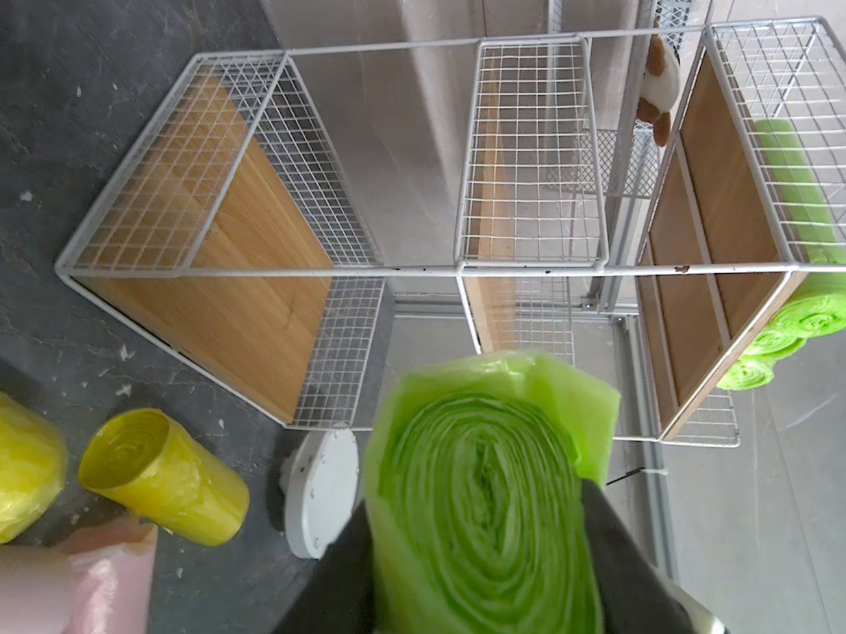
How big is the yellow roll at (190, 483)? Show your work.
True span ≈ 12.5 cm
Edges: (95, 435), (246, 512)
Span in pixels = √((246 - 95)² + (512 - 435)²) = 169 px
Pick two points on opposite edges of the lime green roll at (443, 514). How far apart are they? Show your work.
True span ≈ 3.6 cm
Edges: (367, 511), (582, 521)
Span in pixels = √((582 - 367)² + (521 - 511)²) = 215 px
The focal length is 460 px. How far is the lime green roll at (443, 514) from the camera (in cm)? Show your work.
Depth = focal length × true span / span in pixels = 460 × 3.6 / 215 = 7.7 cm
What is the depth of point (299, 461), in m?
0.482
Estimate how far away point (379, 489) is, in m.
0.078
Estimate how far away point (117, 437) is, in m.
0.296
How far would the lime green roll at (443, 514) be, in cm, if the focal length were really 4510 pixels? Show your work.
Depth = focal length × true span / span in pixels = 4510 × 3.6 / 215 = 75.5 cm
